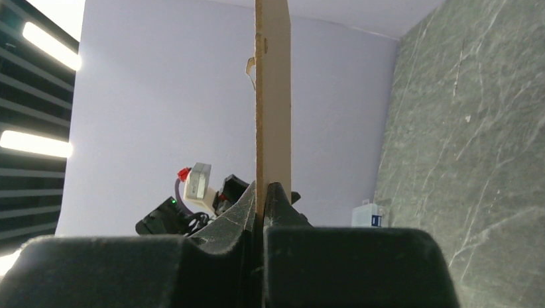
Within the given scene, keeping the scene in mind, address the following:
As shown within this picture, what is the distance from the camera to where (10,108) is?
210.6 cm

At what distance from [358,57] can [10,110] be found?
8.256ft

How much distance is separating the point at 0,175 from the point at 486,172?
2.983 m

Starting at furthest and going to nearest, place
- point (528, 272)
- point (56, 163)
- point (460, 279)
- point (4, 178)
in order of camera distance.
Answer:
point (56, 163), point (4, 178), point (460, 279), point (528, 272)

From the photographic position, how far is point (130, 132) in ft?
2.542

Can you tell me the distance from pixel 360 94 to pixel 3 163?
269.3 cm

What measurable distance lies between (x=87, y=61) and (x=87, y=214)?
41.0cm

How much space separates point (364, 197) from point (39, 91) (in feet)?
8.605

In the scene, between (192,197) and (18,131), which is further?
(18,131)

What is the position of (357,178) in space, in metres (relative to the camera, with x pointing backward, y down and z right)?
(-0.798, 0.068, 0.236)

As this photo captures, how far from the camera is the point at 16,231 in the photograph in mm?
2447

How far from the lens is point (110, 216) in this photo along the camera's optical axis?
771mm

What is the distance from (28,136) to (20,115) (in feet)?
0.575

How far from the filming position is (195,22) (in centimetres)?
78.5

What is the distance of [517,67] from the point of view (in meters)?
0.375

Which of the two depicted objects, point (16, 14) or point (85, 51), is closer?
point (85, 51)

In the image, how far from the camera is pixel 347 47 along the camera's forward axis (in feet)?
2.641

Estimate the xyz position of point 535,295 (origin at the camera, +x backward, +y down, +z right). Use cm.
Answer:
(-30.4, 15.2, 28.4)

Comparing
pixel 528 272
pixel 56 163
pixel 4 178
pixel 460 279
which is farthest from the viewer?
pixel 56 163

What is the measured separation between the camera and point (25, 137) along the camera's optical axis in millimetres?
2143

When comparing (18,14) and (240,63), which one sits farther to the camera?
(18,14)

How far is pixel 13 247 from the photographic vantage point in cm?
244.0

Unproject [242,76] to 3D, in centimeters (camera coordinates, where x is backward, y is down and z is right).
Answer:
(-78.9, -21.3, -8.2)
